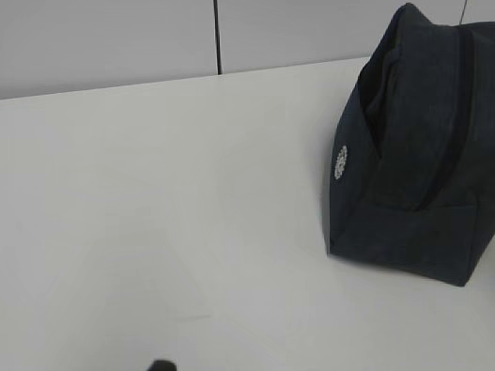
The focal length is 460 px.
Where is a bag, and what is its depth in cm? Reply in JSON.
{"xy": [426, 176], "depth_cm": 34.3}
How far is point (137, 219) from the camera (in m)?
0.484
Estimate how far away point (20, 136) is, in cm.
60.0
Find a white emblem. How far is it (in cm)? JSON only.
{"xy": [341, 161], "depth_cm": 44.6}
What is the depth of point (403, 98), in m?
0.342
